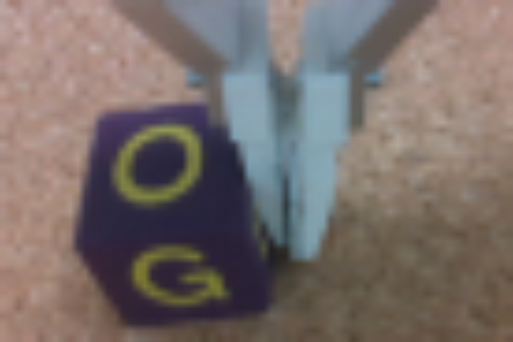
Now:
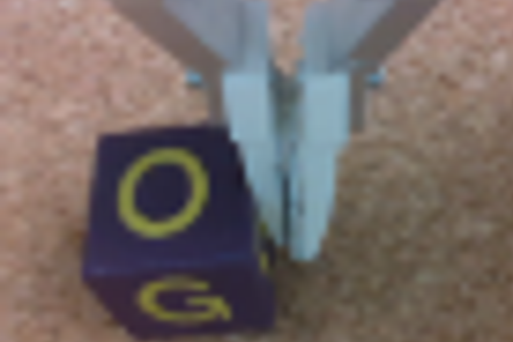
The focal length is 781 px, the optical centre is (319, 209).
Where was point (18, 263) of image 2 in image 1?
out of view
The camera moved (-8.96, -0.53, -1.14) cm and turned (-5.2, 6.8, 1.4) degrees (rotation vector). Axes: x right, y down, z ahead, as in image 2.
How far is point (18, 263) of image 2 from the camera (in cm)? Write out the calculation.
In image 1: out of view, so can't triangulate
Depth ≈ 20.0 cm
